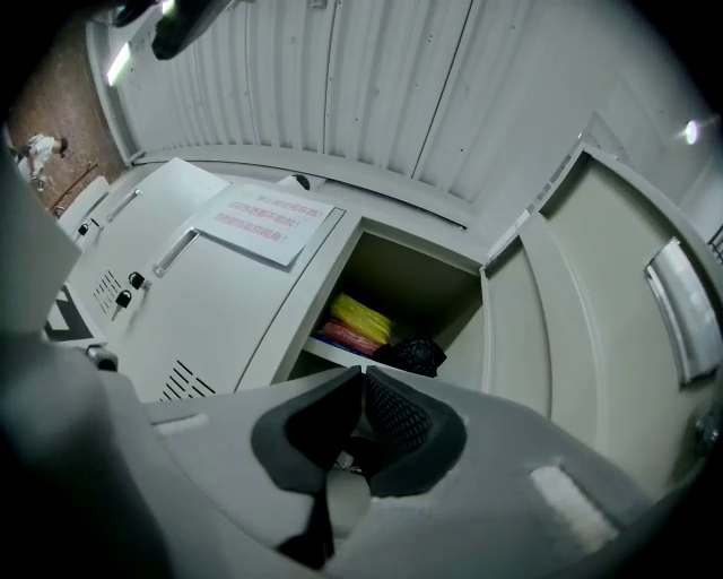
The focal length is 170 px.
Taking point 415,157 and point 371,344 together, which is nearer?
point 371,344

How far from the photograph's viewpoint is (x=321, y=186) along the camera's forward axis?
1.062m

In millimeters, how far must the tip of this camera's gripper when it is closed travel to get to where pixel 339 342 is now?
274

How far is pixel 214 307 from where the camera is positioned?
0.164 meters

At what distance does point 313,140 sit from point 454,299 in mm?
1426

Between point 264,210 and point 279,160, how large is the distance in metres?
1.278

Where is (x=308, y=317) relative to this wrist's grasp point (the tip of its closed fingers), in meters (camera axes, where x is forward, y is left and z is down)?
(0.084, 0.055, -0.015)

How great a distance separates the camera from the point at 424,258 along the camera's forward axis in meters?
0.301

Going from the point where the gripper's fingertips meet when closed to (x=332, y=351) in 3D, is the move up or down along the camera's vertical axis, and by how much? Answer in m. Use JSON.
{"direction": "down", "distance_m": 0.036}

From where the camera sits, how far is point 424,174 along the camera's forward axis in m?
1.017

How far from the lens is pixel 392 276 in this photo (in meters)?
0.368

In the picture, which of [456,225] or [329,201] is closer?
[329,201]

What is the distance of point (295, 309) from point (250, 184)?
0.306 metres

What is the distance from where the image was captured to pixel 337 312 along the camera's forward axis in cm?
39.1

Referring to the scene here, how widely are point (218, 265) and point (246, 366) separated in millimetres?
144

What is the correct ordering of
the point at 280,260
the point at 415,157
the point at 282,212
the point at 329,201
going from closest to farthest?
the point at 280,260
the point at 282,212
the point at 329,201
the point at 415,157

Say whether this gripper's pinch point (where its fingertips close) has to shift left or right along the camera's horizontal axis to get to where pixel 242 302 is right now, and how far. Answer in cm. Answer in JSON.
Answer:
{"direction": "left", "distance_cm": 13.4}

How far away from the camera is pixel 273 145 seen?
3.618 ft

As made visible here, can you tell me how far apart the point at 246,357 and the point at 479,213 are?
1.271m

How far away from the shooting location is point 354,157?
1.074 m

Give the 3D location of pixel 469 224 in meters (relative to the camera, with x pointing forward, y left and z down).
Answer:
(1.005, -0.721, -0.404)

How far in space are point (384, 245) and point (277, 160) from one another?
54.61 inches

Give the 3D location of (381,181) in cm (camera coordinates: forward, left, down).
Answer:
(104.0, -12.5, -69.1)

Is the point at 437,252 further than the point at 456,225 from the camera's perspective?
No

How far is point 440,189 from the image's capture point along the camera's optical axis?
1058 mm

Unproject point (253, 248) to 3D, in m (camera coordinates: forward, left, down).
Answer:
(0.212, 0.153, -0.050)

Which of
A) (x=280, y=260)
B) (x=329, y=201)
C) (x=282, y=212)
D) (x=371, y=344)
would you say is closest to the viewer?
(x=280, y=260)
